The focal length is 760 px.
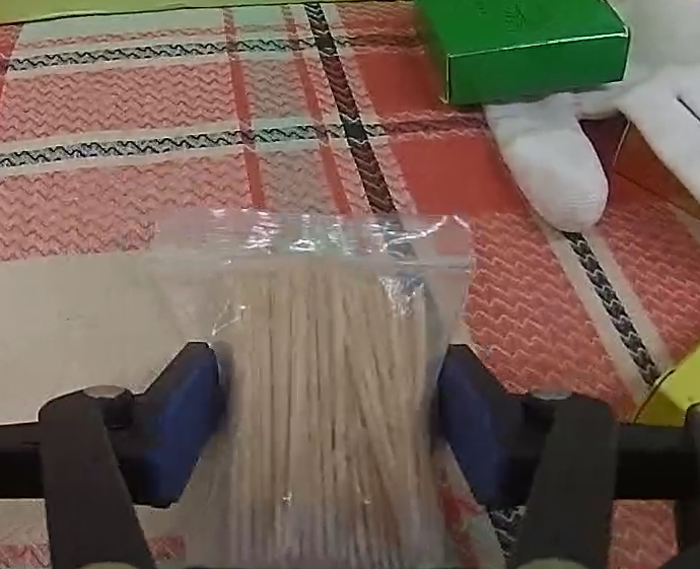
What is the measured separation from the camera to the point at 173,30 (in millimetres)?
254

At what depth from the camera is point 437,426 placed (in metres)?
0.143

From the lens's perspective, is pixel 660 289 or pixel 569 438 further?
pixel 660 289

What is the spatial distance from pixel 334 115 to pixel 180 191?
2.22 inches

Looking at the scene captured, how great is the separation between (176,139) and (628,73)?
0.481ft

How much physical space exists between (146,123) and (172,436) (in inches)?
5.49

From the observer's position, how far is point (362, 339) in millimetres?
152

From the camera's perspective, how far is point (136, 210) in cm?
19.7

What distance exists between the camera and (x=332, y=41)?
259 mm

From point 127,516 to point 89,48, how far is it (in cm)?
21.1

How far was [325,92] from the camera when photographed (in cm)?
23.7

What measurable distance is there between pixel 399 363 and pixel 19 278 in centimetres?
9.9

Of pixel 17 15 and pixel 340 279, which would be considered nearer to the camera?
pixel 340 279

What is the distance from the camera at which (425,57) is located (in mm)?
258

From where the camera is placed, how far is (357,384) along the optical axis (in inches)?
5.78

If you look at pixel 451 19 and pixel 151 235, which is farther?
pixel 451 19

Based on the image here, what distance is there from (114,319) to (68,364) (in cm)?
1.6

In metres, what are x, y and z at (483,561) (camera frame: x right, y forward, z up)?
(0.025, 0.134, -0.052)

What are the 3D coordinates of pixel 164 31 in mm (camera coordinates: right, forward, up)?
(-67, 254, 89)

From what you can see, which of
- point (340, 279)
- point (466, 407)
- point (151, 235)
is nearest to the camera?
point (466, 407)

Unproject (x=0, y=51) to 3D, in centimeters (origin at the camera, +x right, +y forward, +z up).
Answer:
(-12.4, 23.8, 8.0)

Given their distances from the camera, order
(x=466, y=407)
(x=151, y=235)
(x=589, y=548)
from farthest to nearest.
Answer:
(x=151, y=235)
(x=466, y=407)
(x=589, y=548)

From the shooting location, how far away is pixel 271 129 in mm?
223
